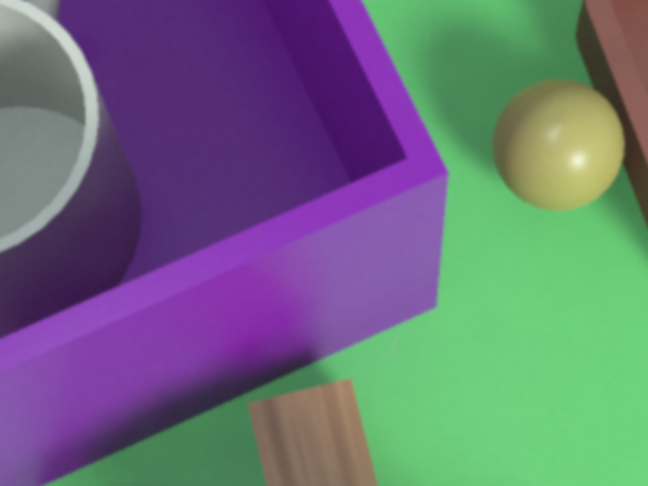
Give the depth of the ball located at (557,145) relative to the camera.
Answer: roughly 49.2 cm
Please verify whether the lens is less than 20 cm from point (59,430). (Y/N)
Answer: N
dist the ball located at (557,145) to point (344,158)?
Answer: roughly 6.3 cm
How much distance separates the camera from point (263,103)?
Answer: roughly 53.4 cm
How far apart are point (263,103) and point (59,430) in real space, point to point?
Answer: roughly 12.6 cm
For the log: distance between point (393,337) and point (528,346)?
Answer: roughly 3.9 cm
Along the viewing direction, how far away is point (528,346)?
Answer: roughly 51.3 cm
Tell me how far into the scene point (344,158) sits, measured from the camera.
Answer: roughly 51.7 cm
